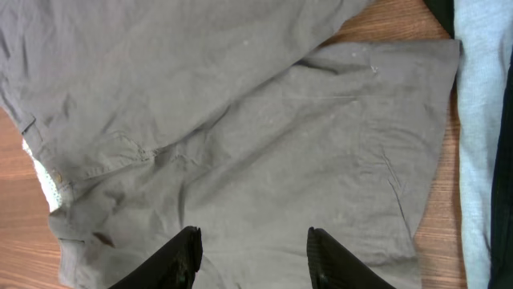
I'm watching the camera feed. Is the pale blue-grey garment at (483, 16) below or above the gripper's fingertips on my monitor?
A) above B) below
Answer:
A
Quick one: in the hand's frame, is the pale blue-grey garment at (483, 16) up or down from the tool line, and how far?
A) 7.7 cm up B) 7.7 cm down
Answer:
A
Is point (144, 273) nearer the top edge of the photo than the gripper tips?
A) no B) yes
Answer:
A
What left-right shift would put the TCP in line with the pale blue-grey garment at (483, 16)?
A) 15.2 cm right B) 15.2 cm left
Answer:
A
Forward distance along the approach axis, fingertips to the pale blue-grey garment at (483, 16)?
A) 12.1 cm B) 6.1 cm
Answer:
A
